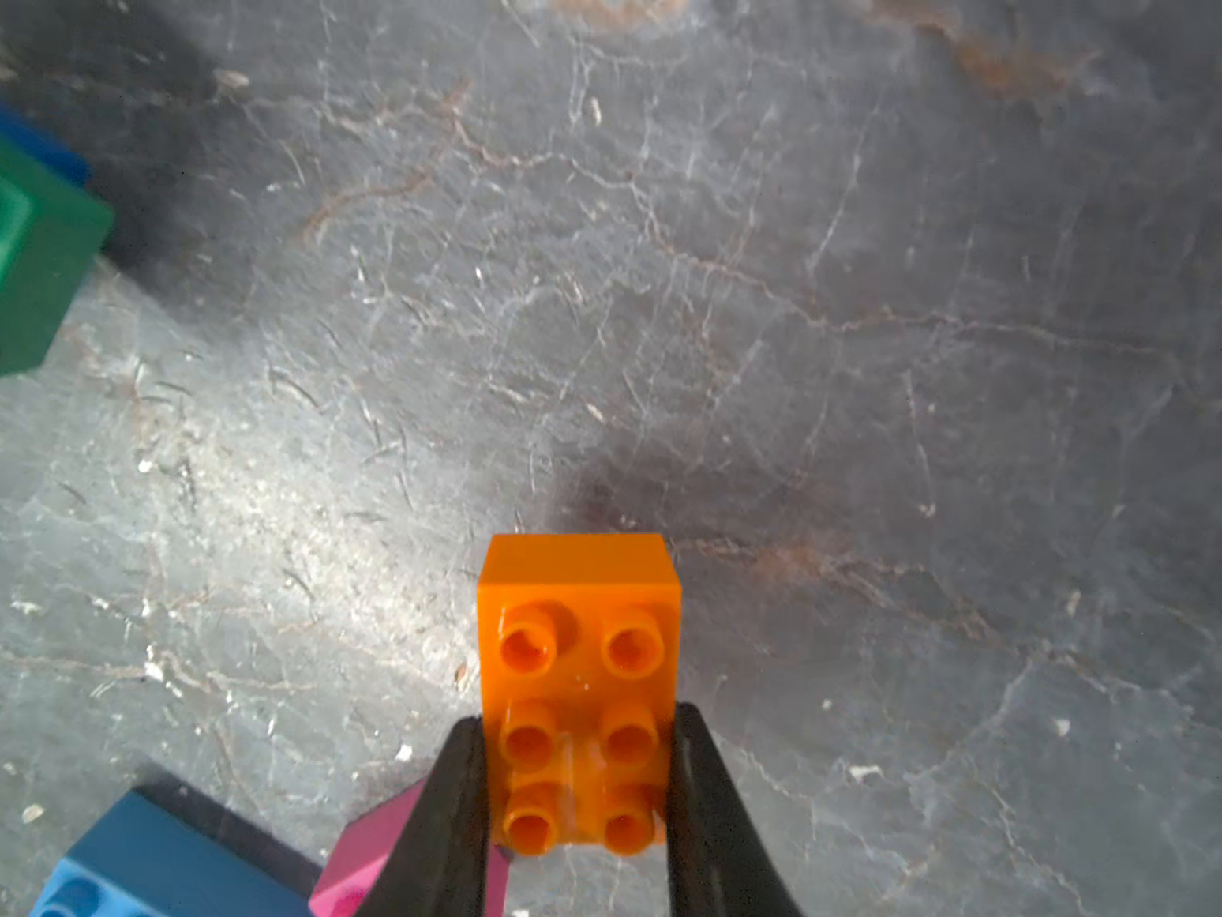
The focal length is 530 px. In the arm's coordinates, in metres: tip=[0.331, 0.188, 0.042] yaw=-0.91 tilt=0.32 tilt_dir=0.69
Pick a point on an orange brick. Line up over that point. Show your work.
Orange brick: at (576, 624)
Spot straight below the gripper: (567, 762)
Gap right in the image ≈ 0.001 m
Gap up in the image ≈ 0.029 m
Image right, in the arm's axes = (cos(yaw), sin(yaw)) = (cos(-0.91), sin(-0.91)) = (0.614, -0.790)
Image up, in the arm's axes = (-sin(yaw), cos(yaw)) = (0.790, 0.614)
Move = gap right × image right + gap up × image up = 0.001 × (0.614, -0.790) + 0.029 × (0.790, 0.614) = (0.024, 0.017) m
New position = tip + move = (0.331, 0.188) + (0.024, 0.017) = (0.355, 0.205) m
Distance to move = √(0.024² + 0.017²) = 0.029 m
Already lined up (within 0.02 m)? 0.029 ≥ 0.02, so no
